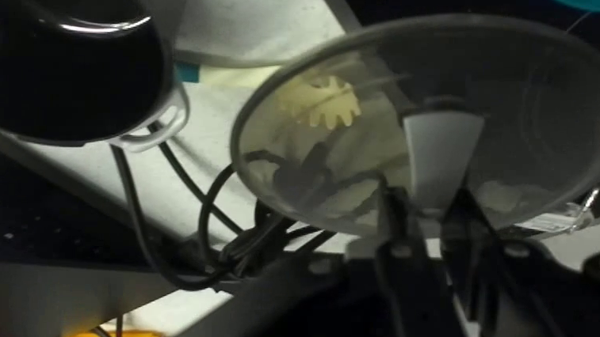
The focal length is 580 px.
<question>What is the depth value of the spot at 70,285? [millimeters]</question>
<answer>Estimated at 434 millimeters.</answer>
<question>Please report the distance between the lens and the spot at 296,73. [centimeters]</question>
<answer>Close to 13.6 centimeters.</answer>
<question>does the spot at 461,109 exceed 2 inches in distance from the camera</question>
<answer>yes</answer>
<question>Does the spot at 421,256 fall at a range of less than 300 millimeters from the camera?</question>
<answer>yes</answer>
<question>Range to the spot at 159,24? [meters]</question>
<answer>The camera is 0.235 meters from the spot at 159,24.</answer>
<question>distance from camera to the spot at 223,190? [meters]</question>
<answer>Depth: 0.440 meters.</answer>
